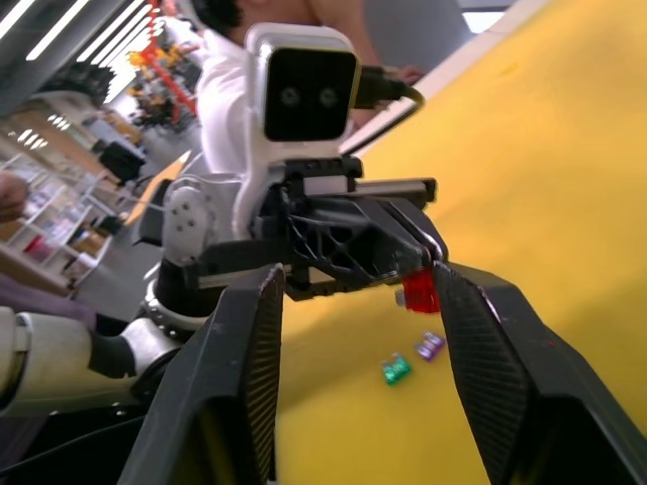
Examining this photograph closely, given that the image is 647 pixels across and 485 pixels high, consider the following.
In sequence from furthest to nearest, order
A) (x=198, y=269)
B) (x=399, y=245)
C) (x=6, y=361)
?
(x=6, y=361) → (x=198, y=269) → (x=399, y=245)

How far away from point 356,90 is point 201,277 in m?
0.114

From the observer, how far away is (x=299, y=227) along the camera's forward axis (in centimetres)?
15.7

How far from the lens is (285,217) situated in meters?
0.170

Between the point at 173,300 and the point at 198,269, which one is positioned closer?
the point at 198,269

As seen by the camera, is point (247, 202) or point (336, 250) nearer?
point (336, 250)

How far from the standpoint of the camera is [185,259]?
0.958ft

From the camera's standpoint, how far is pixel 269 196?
0.187 meters

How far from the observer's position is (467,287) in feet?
0.254

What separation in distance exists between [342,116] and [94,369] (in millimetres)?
261

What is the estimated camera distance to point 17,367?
25.3 cm

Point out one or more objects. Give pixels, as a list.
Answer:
- red fuse (420, 289)

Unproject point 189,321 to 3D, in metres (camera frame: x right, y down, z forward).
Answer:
(-0.112, 0.065, 0.325)

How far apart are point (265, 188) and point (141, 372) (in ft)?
0.735

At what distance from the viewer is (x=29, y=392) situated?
25.7cm

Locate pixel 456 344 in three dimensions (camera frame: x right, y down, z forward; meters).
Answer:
(0.028, 0.022, 0.085)

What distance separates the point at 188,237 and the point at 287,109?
0.139 m

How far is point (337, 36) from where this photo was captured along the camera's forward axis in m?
0.183
